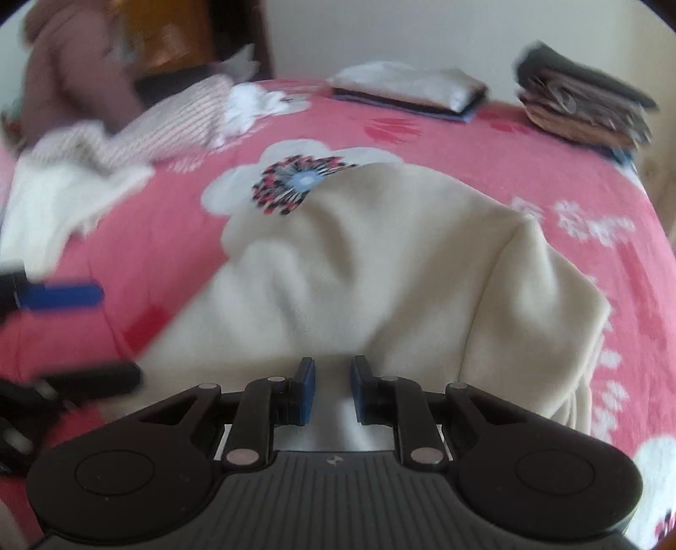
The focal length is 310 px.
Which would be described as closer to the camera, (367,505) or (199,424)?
(367,505)

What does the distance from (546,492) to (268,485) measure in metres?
0.054

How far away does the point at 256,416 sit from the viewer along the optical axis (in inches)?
2.91

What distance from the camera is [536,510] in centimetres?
3.7

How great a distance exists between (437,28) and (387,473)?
1621 millimetres

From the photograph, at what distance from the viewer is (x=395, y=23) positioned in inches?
42.65

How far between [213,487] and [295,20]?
1.955 m

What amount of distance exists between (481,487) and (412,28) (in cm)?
165.4

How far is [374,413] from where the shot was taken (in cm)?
9.6

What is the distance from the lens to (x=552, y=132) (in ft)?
1.434

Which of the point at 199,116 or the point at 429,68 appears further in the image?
the point at 429,68

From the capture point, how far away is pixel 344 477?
2.15 inches

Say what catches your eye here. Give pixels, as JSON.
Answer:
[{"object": "person", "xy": [71, 63]}, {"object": "cream garment", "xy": [380, 254]}]

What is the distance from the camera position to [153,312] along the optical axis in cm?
28.1

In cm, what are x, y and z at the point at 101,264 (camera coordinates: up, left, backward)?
(3.4, 31.8, -34.2)

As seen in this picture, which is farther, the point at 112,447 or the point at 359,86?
the point at 359,86

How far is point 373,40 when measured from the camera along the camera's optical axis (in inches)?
47.31

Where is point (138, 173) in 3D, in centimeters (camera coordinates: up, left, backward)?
(18.3, 31.2, -40.4)
